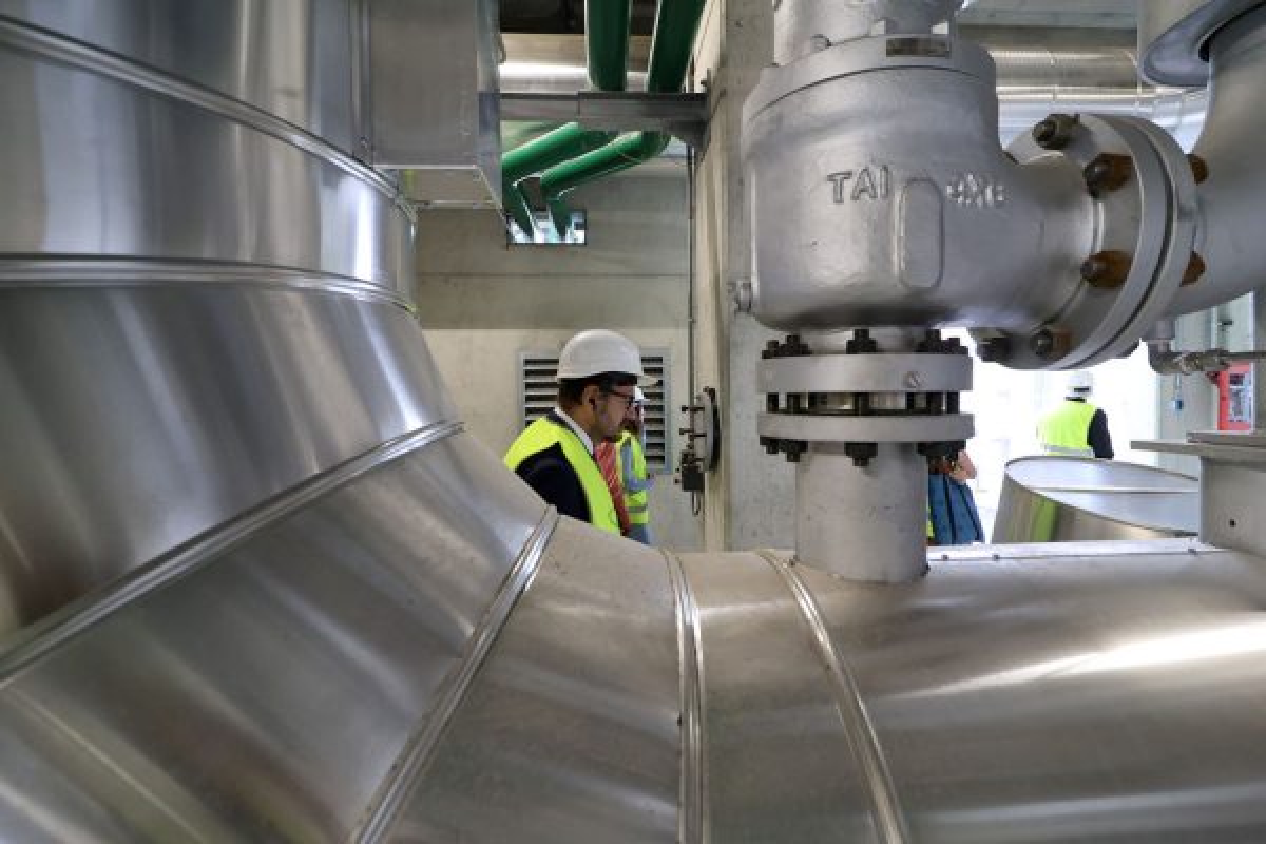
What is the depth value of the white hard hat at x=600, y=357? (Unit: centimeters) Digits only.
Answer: 265.3
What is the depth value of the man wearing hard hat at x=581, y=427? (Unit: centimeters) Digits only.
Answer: 259.1
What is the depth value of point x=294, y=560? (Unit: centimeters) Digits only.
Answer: 100.9
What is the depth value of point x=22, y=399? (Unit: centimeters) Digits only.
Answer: 88.5
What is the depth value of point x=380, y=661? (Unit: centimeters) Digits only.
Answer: 100.6
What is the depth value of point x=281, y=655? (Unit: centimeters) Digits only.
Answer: 95.5
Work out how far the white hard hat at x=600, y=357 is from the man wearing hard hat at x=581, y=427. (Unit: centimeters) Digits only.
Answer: 24.5
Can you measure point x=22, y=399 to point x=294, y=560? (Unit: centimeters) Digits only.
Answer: 34.0
